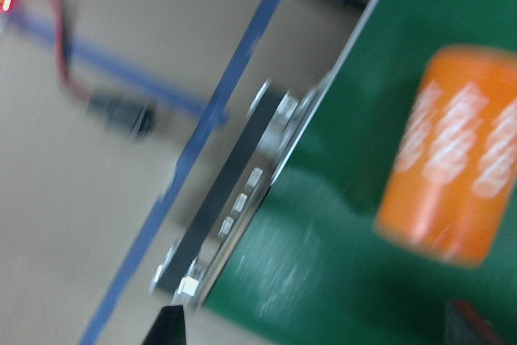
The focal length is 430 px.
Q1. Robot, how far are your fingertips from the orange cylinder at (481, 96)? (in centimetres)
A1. roughly 10.6 centimetres

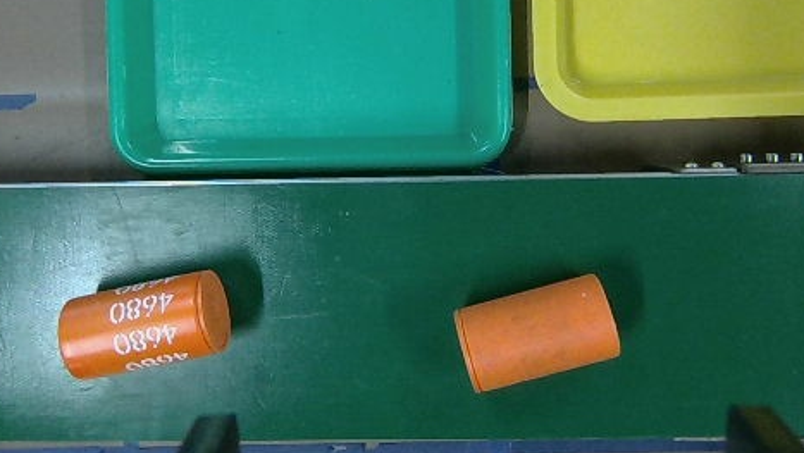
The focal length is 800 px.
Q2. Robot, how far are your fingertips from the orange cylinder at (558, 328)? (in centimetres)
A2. roughly 28.2 centimetres

